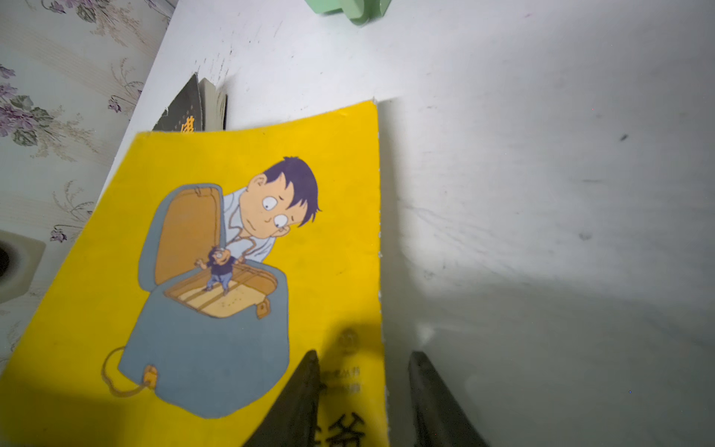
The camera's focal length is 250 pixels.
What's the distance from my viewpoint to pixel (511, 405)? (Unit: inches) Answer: about 3.2 inches
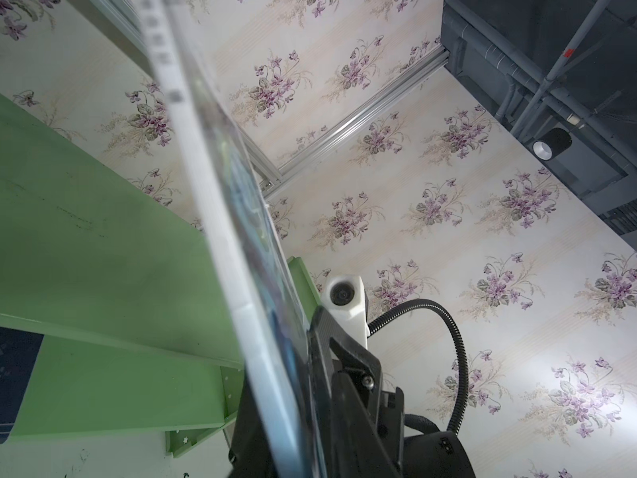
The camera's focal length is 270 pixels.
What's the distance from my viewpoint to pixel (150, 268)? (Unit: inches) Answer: about 10.4 inches
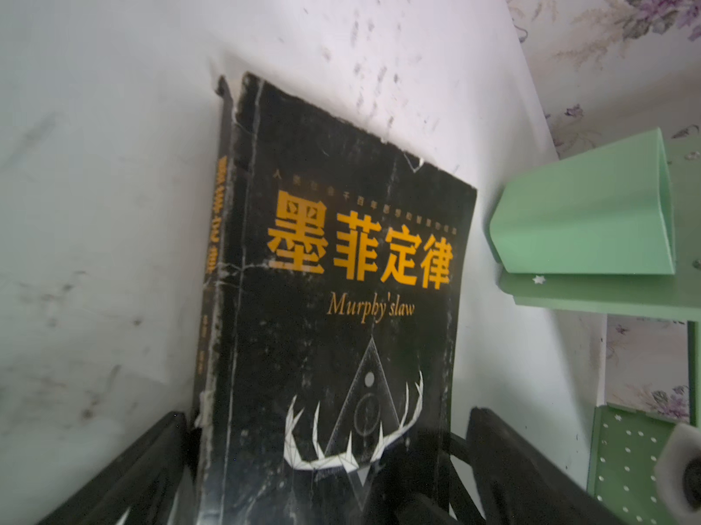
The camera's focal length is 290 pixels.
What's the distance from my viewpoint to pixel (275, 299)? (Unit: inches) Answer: about 4.0 inches
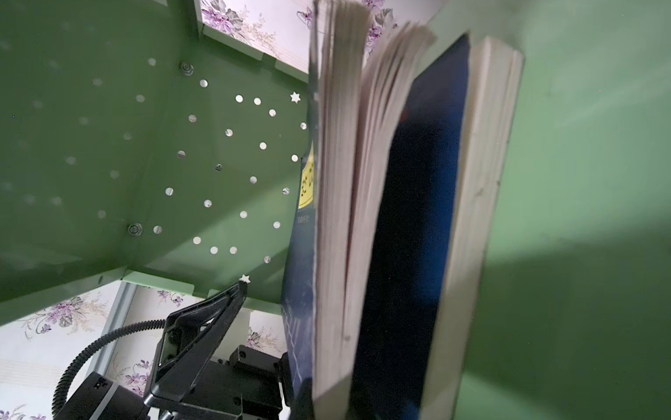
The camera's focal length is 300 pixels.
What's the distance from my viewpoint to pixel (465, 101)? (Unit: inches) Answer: about 3.4 inches
